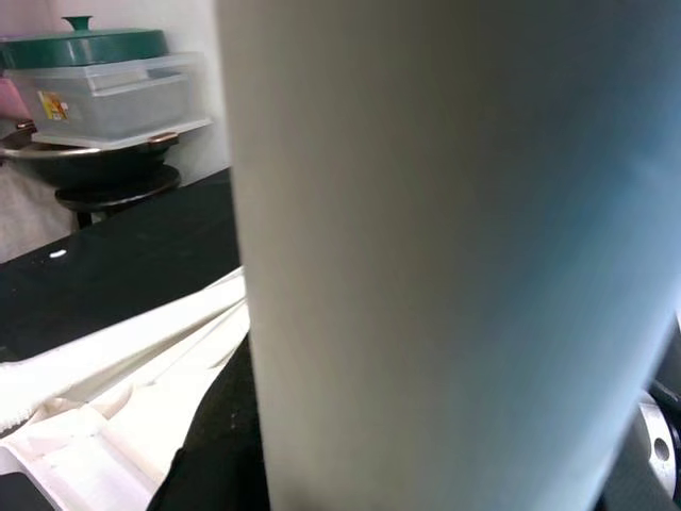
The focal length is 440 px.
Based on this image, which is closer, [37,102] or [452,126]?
[452,126]

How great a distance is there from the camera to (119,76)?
774 mm

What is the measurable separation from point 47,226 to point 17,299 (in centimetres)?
46.2

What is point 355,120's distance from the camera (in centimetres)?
4.6

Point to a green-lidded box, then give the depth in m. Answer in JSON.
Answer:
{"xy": [101, 80], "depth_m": 0.752}

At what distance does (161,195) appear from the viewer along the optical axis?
2.821 feet

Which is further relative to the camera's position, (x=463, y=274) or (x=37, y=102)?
(x=37, y=102)

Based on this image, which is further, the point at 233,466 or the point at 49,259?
the point at 49,259

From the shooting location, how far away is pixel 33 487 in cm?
27.7

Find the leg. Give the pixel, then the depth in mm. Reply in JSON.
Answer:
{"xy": [447, 266], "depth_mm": 50}

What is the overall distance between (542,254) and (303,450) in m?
0.04

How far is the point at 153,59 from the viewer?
0.81m

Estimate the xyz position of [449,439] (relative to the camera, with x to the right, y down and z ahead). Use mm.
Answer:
(14, 25, 59)

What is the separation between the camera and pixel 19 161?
30.72 inches

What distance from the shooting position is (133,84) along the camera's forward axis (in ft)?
2.63

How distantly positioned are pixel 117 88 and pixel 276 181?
880 mm

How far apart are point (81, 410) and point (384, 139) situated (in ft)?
1.20

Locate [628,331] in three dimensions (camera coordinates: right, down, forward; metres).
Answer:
(0.038, 0.010, 0.059)

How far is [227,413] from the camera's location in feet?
0.23
